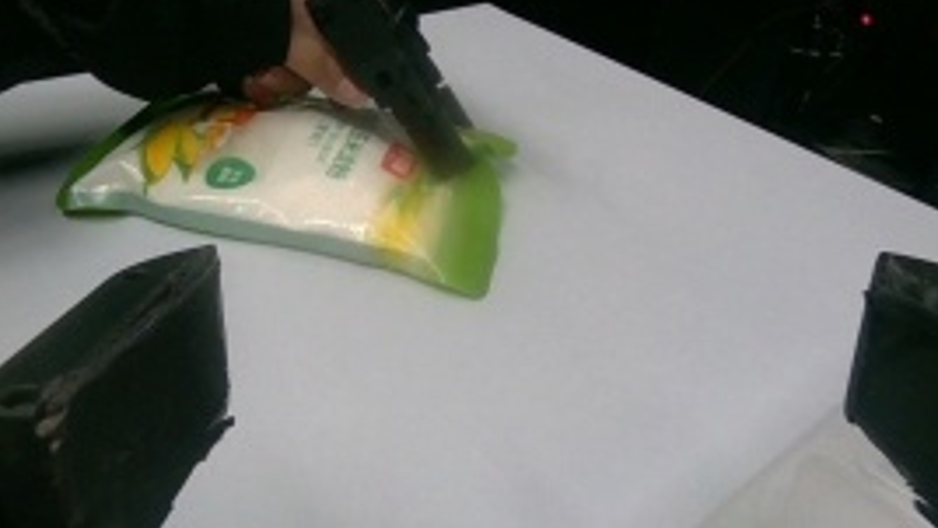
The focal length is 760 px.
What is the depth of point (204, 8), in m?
0.376
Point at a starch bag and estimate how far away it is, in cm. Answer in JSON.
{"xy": [299, 176], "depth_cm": 39.3}
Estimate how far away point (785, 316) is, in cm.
37.5
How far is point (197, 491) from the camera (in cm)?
26.5
